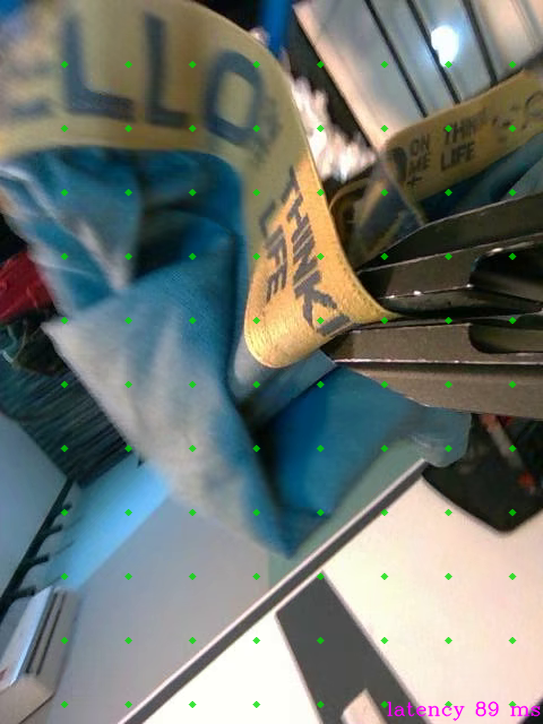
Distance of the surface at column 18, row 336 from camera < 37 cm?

no

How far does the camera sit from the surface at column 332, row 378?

around 13 cm

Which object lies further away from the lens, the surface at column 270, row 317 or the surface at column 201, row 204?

the surface at column 201, row 204

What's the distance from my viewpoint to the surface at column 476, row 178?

around 12 cm

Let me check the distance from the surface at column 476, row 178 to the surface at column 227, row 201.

around 7 cm

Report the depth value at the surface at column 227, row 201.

around 13 cm

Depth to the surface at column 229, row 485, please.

around 13 cm

